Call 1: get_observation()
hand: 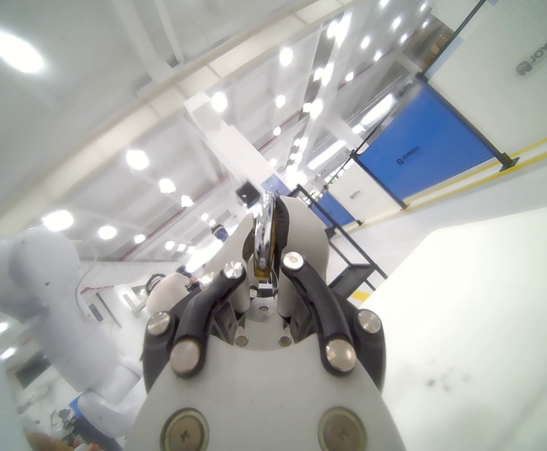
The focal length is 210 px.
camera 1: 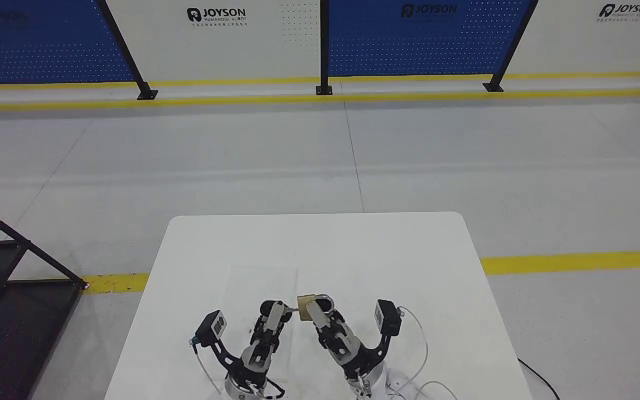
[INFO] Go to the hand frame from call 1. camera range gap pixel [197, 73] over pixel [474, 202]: 1.42 metres
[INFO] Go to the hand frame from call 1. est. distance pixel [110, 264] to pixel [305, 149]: 6.11 metres
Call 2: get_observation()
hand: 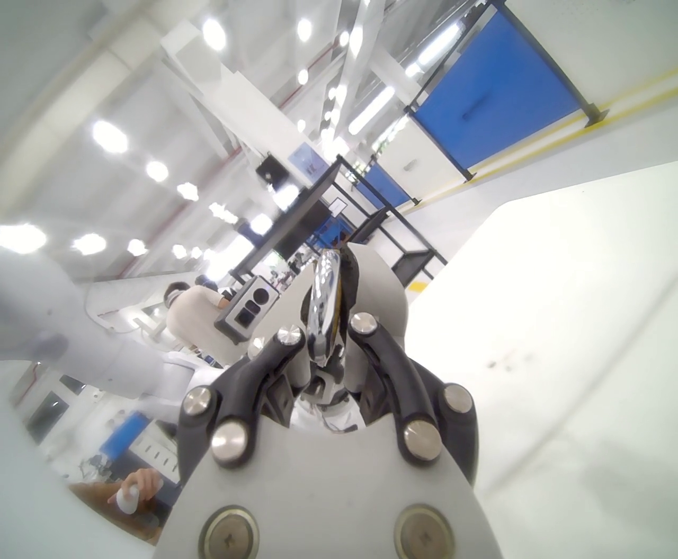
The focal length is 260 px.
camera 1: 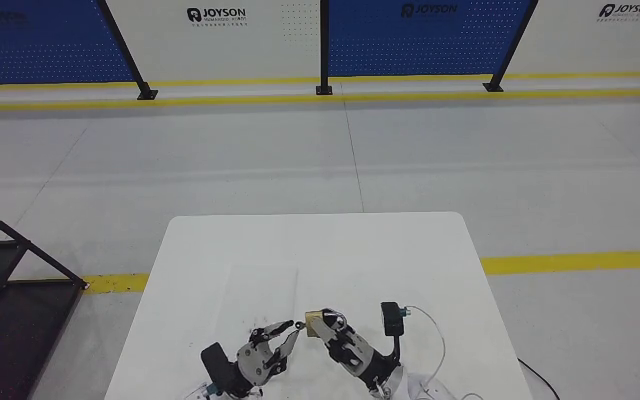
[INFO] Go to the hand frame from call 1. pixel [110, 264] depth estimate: 4.94 metres
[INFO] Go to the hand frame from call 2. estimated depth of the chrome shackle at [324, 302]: 0.10 metres
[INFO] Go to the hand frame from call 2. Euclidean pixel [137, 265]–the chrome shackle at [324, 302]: 6.69 metres
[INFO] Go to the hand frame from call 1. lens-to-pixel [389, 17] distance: 4.26 metres
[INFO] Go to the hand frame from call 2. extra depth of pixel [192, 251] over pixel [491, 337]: 5.65 metres
